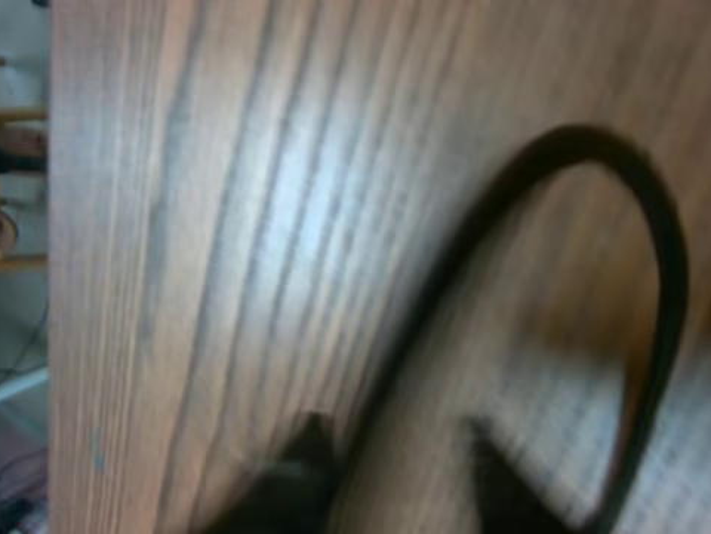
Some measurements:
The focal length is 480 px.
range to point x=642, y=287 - 10 cm.
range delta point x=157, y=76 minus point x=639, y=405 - 5 cm.
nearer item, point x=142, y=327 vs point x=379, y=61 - Point x=379, y=61.
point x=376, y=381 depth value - 14 cm.
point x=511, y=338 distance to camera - 12 cm.
